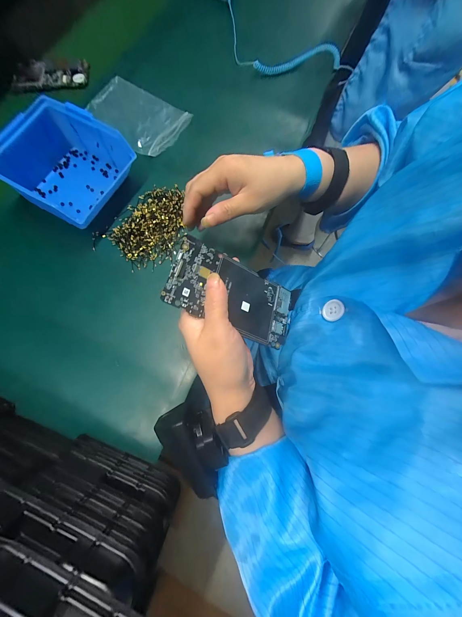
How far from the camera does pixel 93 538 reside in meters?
0.159

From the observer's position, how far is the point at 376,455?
0.118 meters

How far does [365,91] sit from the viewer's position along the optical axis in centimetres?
57.4

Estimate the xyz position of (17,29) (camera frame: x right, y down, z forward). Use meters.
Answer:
(-0.455, -0.595, 0.497)

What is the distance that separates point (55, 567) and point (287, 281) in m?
0.443

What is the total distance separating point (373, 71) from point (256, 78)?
37.5 centimetres

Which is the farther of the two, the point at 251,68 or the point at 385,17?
the point at 385,17

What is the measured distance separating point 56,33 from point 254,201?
2.243ft

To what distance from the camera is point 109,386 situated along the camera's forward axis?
0.898 ft

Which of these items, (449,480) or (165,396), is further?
(165,396)

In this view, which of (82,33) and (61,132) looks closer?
(61,132)

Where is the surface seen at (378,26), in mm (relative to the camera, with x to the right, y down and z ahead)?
(331, -631, 522)

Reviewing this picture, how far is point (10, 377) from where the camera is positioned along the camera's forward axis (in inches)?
10.66

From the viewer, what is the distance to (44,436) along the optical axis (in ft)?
0.806

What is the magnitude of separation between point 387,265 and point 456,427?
0.124 m

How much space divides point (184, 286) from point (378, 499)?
0.566 feet

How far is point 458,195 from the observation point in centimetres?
15.7

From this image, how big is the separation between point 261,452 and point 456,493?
0.397 ft

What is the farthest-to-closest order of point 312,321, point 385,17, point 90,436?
point 385,17, point 90,436, point 312,321

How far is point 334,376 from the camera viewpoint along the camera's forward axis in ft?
0.571

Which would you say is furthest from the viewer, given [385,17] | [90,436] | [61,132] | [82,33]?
[385,17]

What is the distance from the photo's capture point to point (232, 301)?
214 mm

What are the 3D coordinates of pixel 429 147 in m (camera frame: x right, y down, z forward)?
(0.160, -0.129, 0.187)
